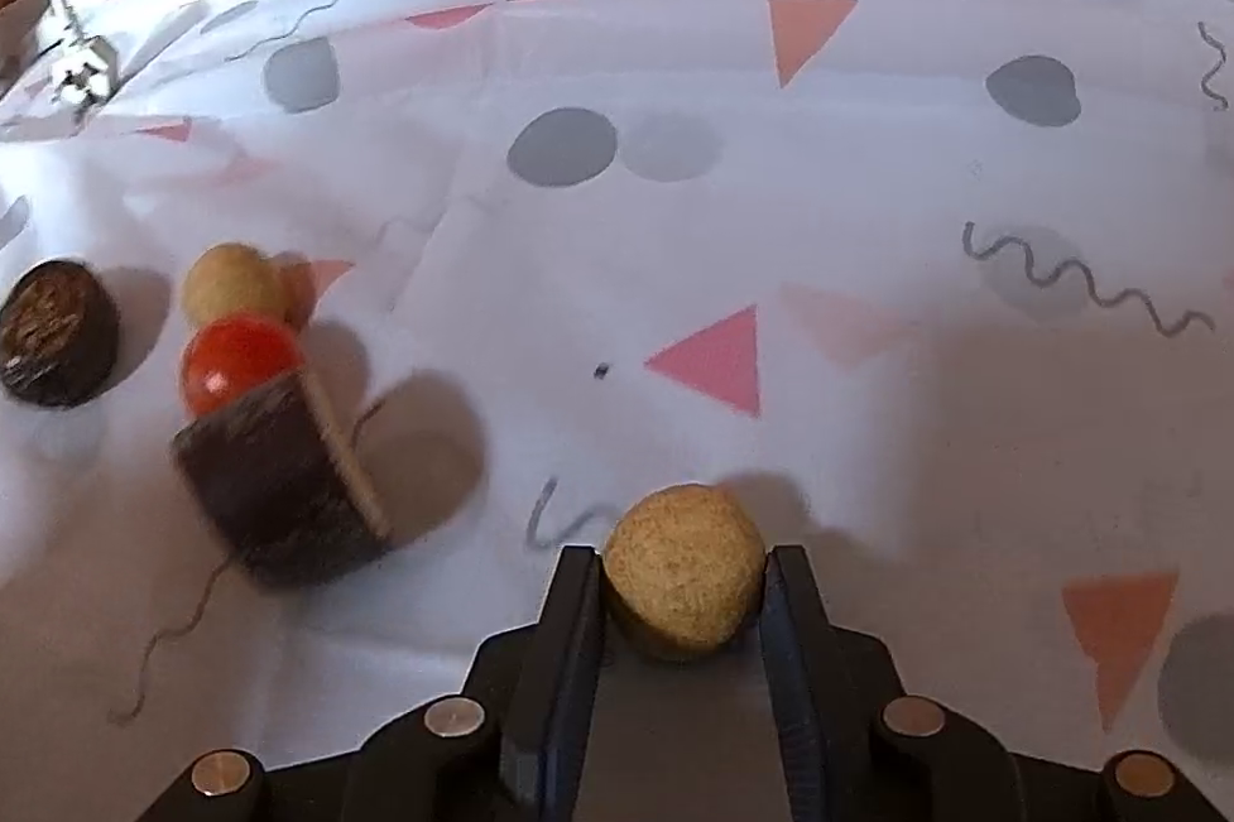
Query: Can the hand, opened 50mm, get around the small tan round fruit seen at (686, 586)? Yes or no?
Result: Yes.
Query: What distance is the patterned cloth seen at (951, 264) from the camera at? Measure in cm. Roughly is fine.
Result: 18cm.
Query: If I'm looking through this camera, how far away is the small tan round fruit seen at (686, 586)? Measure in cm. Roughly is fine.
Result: 11cm.
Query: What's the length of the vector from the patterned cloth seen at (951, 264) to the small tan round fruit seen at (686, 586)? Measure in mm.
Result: 107mm.
